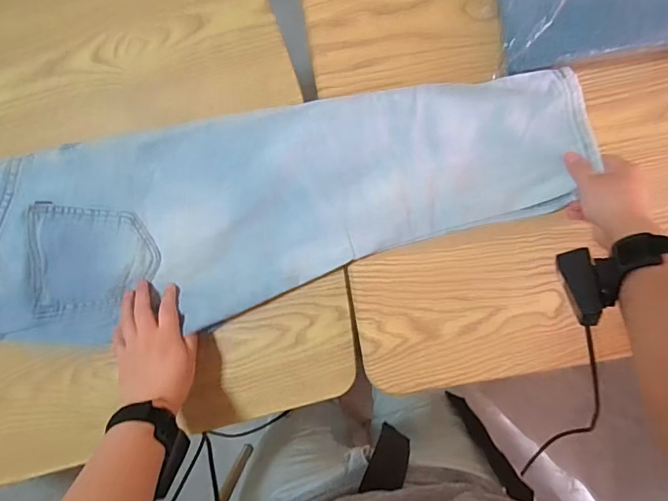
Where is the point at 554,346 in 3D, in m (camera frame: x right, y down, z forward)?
(0.261, 0.114, 0.550)

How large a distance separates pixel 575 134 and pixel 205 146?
1.360 ft

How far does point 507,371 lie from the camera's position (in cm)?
55.5

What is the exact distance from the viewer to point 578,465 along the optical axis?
51.00 inches

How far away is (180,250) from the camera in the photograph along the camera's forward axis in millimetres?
540

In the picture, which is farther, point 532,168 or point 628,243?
point 532,168

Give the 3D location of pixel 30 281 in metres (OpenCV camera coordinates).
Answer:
(-0.344, 0.035, 0.523)

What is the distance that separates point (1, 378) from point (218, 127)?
1.321 feet

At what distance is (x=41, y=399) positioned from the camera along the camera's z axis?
22.23 inches

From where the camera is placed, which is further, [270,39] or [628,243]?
[270,39]

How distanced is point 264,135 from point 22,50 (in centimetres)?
30.0

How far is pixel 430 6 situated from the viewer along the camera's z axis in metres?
0.55

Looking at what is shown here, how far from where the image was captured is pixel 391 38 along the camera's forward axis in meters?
0.55

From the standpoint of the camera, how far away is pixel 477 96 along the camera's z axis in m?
0.53

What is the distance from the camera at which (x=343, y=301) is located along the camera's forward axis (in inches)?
22.09

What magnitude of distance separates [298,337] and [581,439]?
105.3 centimetres

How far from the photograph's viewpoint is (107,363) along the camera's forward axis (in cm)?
55.6

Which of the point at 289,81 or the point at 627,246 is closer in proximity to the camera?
the point at 627,246

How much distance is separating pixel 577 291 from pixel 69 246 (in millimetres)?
541

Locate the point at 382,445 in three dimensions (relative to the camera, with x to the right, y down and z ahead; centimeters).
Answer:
(4.4, 18.0, 42.5)

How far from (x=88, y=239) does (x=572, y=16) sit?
0.58m
